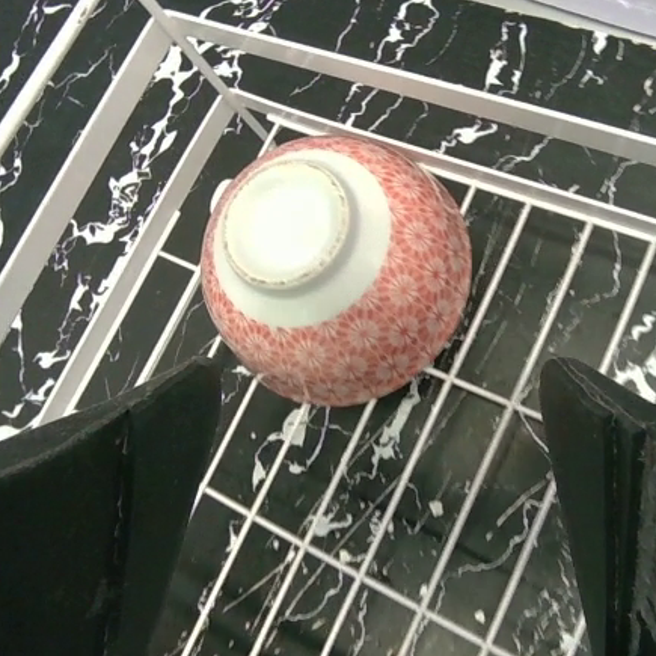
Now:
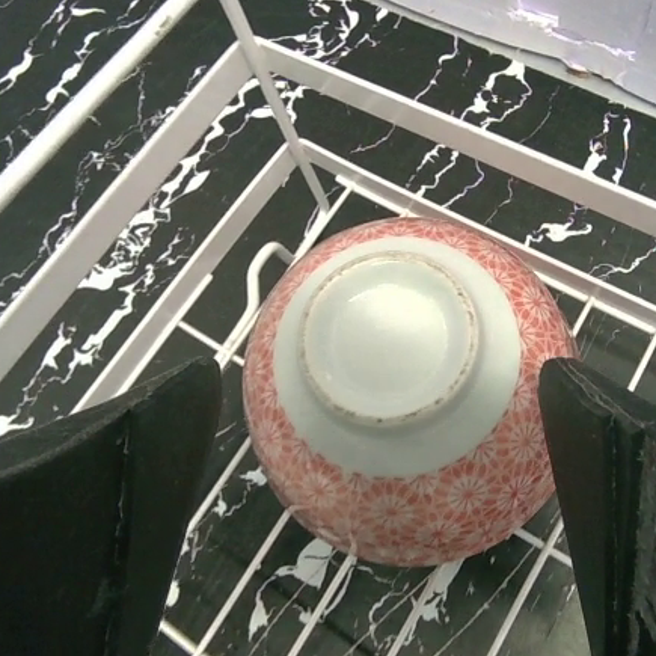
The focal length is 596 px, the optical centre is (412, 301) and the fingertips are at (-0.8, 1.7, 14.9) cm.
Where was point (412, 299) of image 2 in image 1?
[299, 191]
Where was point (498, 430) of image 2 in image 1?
[378, 282]
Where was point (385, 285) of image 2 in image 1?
[278, 185]
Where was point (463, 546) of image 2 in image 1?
[379, 381]
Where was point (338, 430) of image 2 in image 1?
[259, 297]
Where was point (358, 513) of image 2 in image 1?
[287, 359]
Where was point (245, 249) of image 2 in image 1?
[204, 187]
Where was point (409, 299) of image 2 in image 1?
[296, 192]
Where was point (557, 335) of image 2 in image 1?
[426, 208]
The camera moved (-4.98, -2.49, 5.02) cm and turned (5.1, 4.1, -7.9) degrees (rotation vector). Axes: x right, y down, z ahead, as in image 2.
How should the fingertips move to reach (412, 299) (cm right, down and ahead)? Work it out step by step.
In image 1: (299, 191)
Lens distortion: small
Without the rotation = (299, 191) rotated by (-5.1, -4.1, 7.9) degrees = (269, 226)
Shift in x = 269 - 412 = -143 px
Pixels from centre = 269 - 412 = -143 px
Depth = (focal length · move right - pixels from centre · move ahead) / shift = (596 · (-4.98) - (-143) · 5.02) / (-143) = (-2968.08 - (-717.86)) / (-143) = -2250.22 / (-143) = 15.7 cm
Right of the camera = (x - centre x) · depth / focal length = (412 - 412) · 15.7 / 596 = 0.0 cm
Down from the camera = (y - centre y) · depth / focal length = (299 - 301) · 15.7 / 596 = -0.1 cm
From the fingertips = (right, down, depth) - fingertips = (0.0, -0.1, 15.7) - (-0.8, 1.7, 14.9) = (0.8, -1.8, 0.8) cm
Would the fingertips close on that exact spot? no
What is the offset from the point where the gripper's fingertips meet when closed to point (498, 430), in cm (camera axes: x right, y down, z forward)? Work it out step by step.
In image 1: (378, 282)
Lens distortion: small
Without the rotation = (378, 282) rotated by (-5.1, -4.1, 7.9) degrees = (334, 328)
Shift in x = 334 - 498 = -164 px
Pixels from centre = 334 - 412 = -78 px
Depth = (focal length · move right - pixels from centre · move ahead) / shift = (596 · (-4.98) - (-78) · 5.02) / (-164) = (-2968.08 - (-391.56)) / (-164) = -2576.52 / (-164) = 15.7 cm
Right of the camera = (x - centre x) · depth / focal length = (498 - 412) · 15.7 / 596 = 2.3 cm
Down from the camera = (y - centre y) · depth / focal length = (430 - 301) · 15.7 / 596 = 3.4 cm
From the fingertips = (right, down, depth) - fingertips = (2.3, 3.4, 15.7) - (-0.8, 1.7, 14.9) = (3.1, 1.7, 0.8) cm
Would the fingertips close on that exact spot? maybe
